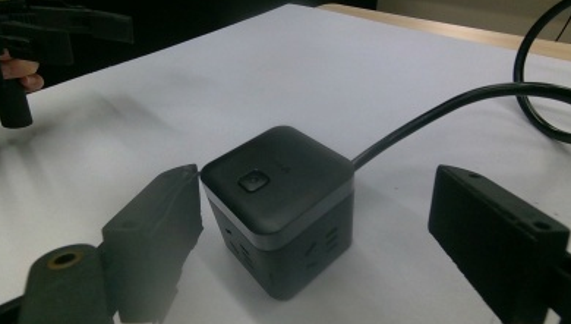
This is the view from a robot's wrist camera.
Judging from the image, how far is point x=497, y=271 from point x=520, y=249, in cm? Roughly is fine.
approx 1 cm
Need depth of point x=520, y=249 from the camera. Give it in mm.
It's roughly 63 mm from the lens.
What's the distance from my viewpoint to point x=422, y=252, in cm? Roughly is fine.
About 17 cm.
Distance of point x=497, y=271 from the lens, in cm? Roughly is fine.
Close to 7 cm.
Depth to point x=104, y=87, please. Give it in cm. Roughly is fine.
Maybe 40 cm.
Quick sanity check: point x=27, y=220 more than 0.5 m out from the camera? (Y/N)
N.
